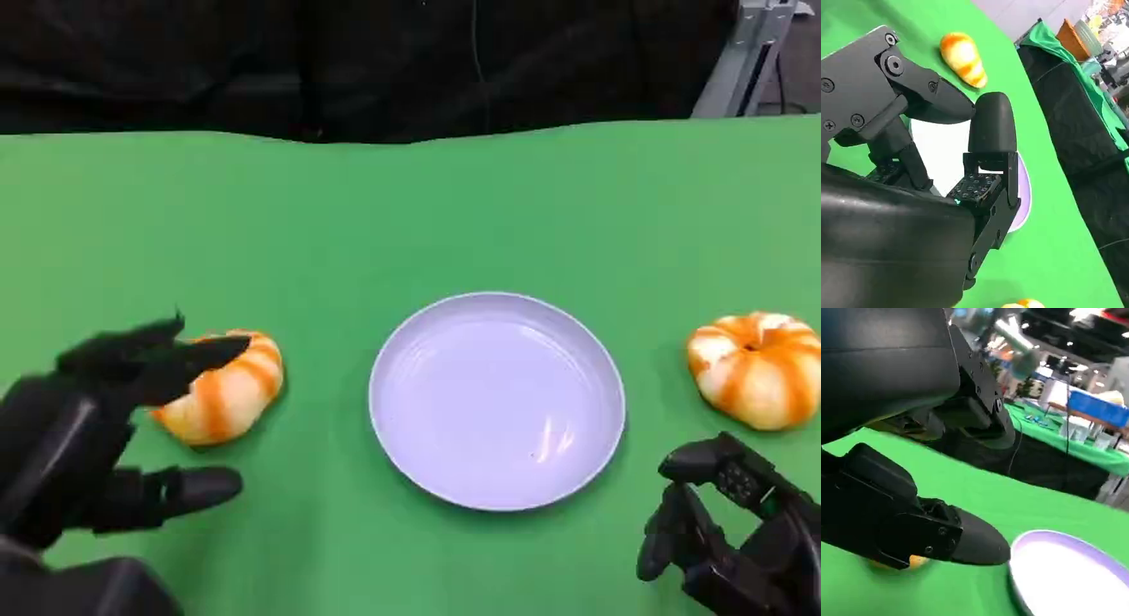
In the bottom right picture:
1. Tell me the distance from the camera to the plate at (1077, 578). (Unit: meters) No need to be exact.
0.33 m
2. please estimate depth for the surface at (1077, 455)
(Unit: meters) No need to be exact.
0.93 m
3. between the surface at (909, 595) and the surface at (1091, 469) which is further from camera
the surface at (1091, 469)
